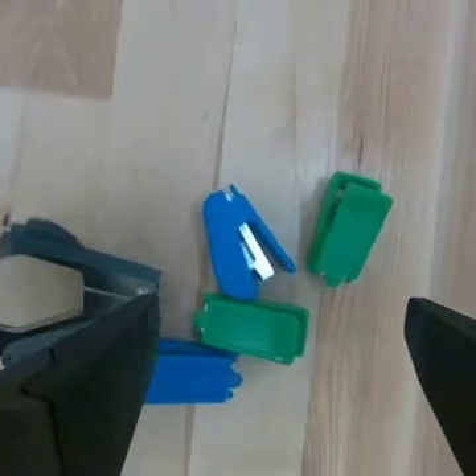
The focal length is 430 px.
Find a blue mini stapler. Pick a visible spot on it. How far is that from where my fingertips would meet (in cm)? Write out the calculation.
Where the fingertips would meet: at (286, 313), depth ≈ 10.9 cm
Blue mini stapler: at (236, 224), depth ≈ 15.0 cm
Forward = object depth − fingertip depth = 15.0 − 10.9 = 4.1 cm
Right of the fingertips ≈ -1.4 cm
Down from the fingertips ≈ -2.4 cm
Straight-line distance = √(forward² + right² + down²) = √(4.1² + (-1.4)² + (-2.4)²) = 5.0 cm
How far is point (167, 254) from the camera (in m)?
0.16
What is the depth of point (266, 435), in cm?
16.7
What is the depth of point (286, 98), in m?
0.17
